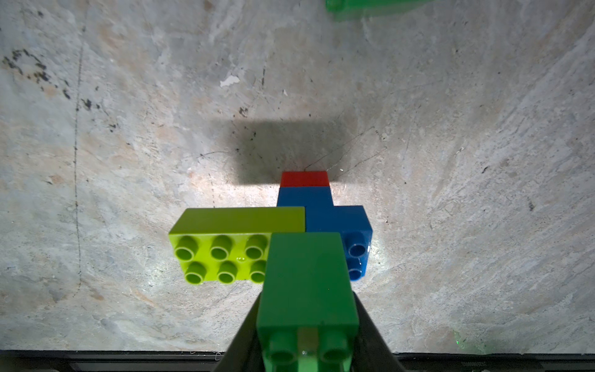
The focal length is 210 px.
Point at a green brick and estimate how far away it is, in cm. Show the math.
Pixel: (220, 239)
Edges: (236, 208), (237, 279)
Apparent span = √((237 - 236)² + (279 - 208)²) = 71 px
True span ≈ 3.3 cm
Distance = focal length · true span / apparent span = 210 · 3.3 / 71 = 9.8 cm
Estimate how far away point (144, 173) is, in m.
0.14
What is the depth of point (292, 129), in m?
0.14
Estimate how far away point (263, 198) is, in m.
0.16
